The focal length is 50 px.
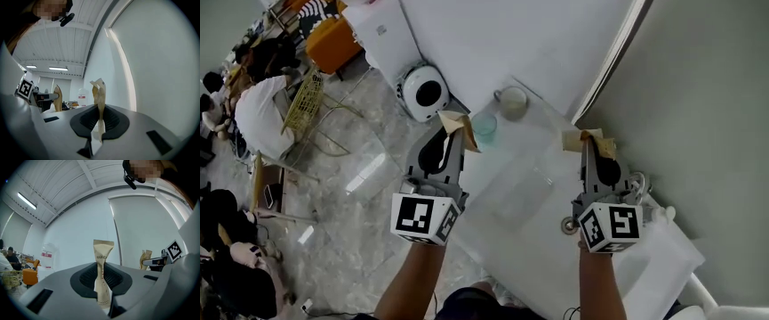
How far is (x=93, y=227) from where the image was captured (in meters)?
0.705

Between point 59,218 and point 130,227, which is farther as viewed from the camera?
point 59,218

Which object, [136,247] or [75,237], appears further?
[75,237]

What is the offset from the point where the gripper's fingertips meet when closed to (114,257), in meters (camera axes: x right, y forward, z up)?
(0.149, 0.362, -0.133)

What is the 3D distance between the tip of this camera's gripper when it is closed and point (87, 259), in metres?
0.500

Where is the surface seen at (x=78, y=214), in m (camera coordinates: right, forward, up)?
(-0.518, 1.041, 0.640)

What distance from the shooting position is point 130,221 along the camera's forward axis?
0.651 metres

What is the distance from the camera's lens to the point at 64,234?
3.069 ft

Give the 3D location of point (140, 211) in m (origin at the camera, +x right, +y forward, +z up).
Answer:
(0.788, 0.663, 0.544)

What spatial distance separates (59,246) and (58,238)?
269 mm

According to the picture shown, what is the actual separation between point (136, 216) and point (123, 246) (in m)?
0.601

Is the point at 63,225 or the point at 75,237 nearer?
the point at 75,237

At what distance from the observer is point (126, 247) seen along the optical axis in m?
0.535

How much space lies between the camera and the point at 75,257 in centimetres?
61.4

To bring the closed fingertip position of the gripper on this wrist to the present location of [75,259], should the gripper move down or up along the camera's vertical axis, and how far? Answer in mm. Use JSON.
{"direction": "down", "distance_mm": 232}

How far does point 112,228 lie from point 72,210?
1.501 m

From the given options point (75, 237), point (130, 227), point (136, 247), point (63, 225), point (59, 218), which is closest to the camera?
point (136, 247)

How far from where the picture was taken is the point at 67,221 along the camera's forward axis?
111.3cm

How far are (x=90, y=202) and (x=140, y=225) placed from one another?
1300mm

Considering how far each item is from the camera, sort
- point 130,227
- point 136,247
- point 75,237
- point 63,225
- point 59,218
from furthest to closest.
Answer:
point 59,218 → point 63,225 → point 75,237 → point 130,227 → point 136,247

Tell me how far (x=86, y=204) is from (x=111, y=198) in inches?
29.56

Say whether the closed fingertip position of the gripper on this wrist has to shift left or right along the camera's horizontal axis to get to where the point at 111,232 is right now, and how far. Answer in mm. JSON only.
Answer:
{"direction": "right", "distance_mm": 143}

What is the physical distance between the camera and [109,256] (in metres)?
0.487

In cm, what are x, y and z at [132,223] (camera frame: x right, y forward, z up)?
(51.8, 62.6, 25.3)

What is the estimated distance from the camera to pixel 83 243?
2.160 ft

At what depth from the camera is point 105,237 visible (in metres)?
0.583

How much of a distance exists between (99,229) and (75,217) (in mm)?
847
